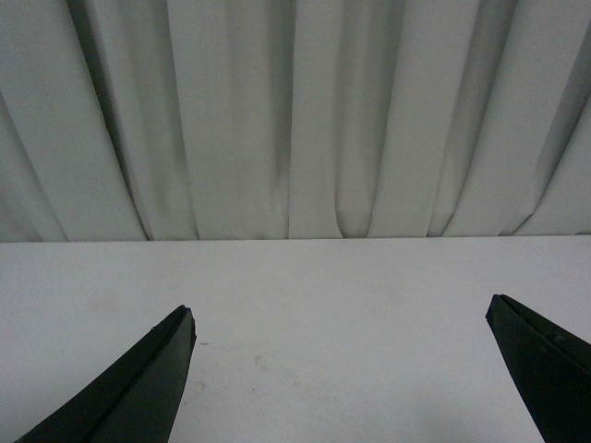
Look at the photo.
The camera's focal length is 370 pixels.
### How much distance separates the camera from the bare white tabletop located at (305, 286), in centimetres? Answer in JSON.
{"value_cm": 50.4}

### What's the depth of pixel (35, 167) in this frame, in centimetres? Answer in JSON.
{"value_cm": 50.5}

